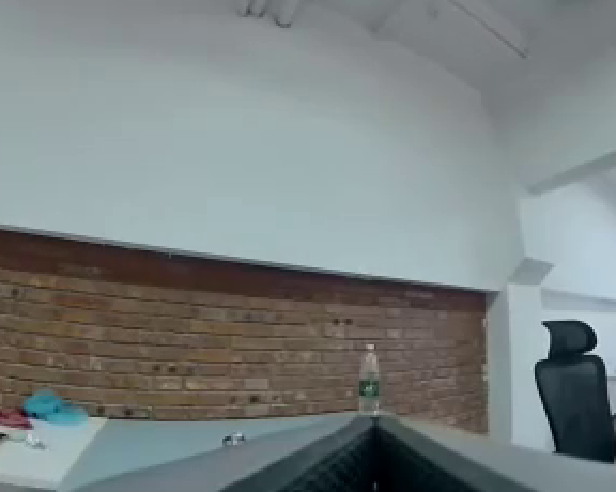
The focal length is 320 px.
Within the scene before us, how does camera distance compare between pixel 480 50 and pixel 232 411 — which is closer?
pixel 232 411

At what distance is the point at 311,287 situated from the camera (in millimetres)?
1457

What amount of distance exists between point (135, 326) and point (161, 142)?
0.701 m

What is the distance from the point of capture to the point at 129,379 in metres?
1.111

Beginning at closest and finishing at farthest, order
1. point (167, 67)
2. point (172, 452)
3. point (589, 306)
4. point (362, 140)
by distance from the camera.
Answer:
1. point (172, 452)
2. point (167, 67)
3. point (362, 140)
4. point (589, 306)

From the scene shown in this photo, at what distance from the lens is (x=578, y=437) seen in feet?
2.699

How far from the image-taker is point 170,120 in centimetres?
127.2

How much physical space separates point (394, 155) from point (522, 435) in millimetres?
1836

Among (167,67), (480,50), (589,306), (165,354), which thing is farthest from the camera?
(589,306)

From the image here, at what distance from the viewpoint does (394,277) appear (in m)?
1.473

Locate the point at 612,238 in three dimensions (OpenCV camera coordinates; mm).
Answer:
(3433, -152, 2694)

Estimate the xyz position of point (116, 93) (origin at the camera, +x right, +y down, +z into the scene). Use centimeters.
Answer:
(-78.7, -61.4, 121.2)

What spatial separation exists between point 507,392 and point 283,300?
141.8cm

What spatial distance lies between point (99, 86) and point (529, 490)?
1.618m

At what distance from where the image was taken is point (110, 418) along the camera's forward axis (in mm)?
1047

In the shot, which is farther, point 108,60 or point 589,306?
point 589,306

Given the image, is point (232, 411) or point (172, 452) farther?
point (232, 411)

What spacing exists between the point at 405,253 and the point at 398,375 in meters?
0.623

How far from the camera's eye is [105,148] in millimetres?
1155

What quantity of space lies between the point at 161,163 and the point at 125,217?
0.244 meters

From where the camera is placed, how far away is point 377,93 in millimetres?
1742

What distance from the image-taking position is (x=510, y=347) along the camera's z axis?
1604 millimetres

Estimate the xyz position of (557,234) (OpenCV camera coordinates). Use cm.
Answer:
(200.5, -12.9, 214.6)
